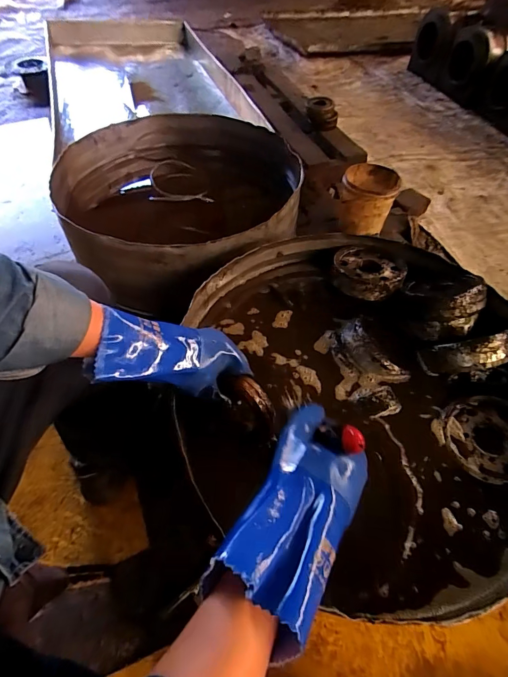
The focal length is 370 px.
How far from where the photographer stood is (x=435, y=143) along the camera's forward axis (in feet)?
4.416

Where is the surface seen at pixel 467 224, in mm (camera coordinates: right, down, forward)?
(659, -353, 1138)

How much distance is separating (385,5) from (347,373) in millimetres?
2142

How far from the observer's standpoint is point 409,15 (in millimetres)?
1767

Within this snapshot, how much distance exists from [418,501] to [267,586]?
28.1 centimetres

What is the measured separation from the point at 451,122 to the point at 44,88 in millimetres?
1688

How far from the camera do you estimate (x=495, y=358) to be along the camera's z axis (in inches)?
19.61

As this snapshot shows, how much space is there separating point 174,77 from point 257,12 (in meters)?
0.727

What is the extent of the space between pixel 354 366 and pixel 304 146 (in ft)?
3.205

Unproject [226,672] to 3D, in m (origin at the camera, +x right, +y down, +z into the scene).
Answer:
(-0.016, 0.193, 0.214)

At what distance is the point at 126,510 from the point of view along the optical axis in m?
0.691

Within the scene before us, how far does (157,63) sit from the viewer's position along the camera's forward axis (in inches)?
61.48

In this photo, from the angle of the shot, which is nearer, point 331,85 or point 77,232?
point 77,232

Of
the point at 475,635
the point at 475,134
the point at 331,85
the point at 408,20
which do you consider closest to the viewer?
the point at 475,635

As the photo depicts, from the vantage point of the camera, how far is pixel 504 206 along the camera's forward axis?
3.826 ft

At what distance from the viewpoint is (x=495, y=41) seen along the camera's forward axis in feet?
4.199

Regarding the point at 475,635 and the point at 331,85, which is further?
the point at 331,85

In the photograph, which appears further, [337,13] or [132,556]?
[337,13]

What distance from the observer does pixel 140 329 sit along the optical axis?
40.5 centimetres

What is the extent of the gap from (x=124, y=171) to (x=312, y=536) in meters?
0.956

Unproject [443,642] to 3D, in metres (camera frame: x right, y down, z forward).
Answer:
(0.298, 0.479, 0.581)

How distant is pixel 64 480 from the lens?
2.373 feet

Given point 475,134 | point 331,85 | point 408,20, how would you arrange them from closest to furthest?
point 475,134 < point 331,85 < point 408,20
